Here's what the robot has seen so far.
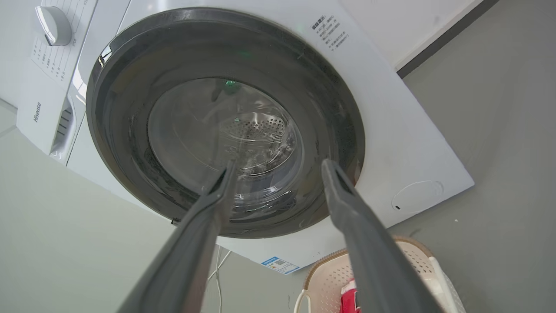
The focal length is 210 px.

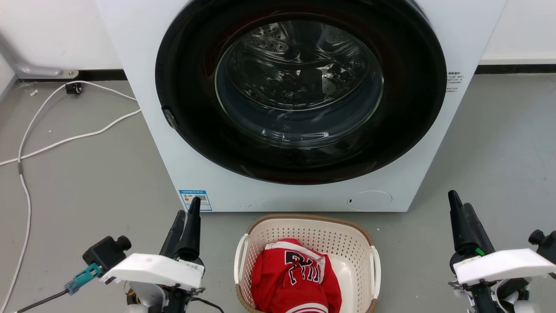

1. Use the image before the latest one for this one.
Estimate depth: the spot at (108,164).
42.7 centimetres
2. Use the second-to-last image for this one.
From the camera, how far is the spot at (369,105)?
36.5 centimetres
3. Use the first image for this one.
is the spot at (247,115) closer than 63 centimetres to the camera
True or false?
true
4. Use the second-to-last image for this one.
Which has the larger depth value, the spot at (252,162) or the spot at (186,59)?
the spot at (252,162)
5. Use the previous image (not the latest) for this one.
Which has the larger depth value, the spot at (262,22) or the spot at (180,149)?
the spot at (180,149)
